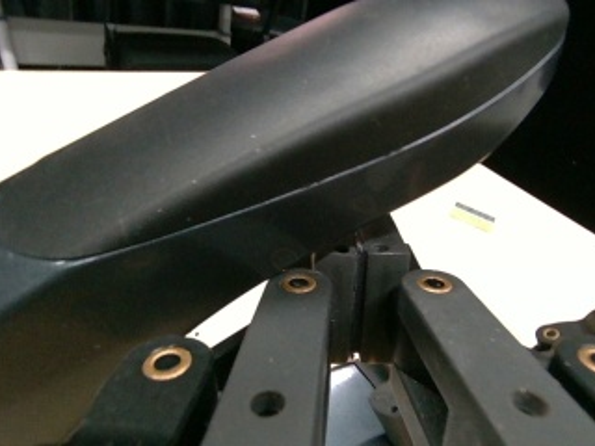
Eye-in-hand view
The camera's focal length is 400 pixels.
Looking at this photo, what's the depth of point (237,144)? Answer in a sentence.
The depth is 67 millimeters.
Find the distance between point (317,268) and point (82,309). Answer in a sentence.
I'd say 43 millimeters.
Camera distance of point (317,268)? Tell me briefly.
Estimated at 84 millimeters.
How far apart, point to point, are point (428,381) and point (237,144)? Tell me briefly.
roughly 52 millimeters
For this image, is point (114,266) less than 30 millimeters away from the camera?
no
